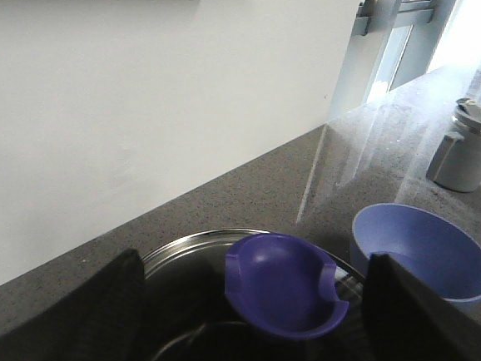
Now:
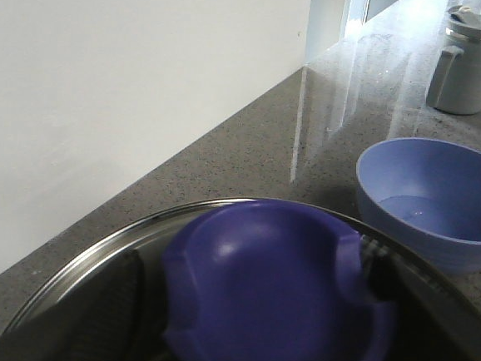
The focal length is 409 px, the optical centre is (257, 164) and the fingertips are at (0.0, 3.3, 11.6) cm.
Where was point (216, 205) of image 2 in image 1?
[250, 232]
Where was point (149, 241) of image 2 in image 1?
[203, 247]
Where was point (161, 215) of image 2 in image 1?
[211, 233]
